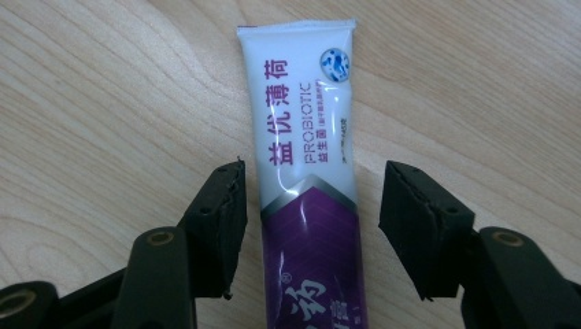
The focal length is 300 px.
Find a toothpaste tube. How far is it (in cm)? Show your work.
Position in the image: (298, 52)
Edges: (260, 177), (353, 173)
Size in pixels = sqrt((353 - 260)^2 + (177 - 173)^2) = 93 px
Physical size ≈ 3.3 cm
Depth = focal length * physical size / size in pixels = 300 * 3.3 / 93 = 10.6 cm
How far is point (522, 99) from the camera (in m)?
0.124
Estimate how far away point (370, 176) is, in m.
0.119
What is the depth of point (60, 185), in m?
0.115
